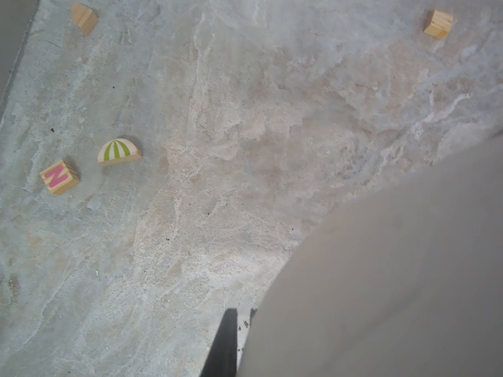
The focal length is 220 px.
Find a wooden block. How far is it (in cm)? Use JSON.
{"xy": [59, 176], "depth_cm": 26.9}
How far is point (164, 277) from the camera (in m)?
0.267
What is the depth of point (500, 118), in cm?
32.4
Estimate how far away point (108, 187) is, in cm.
28.3
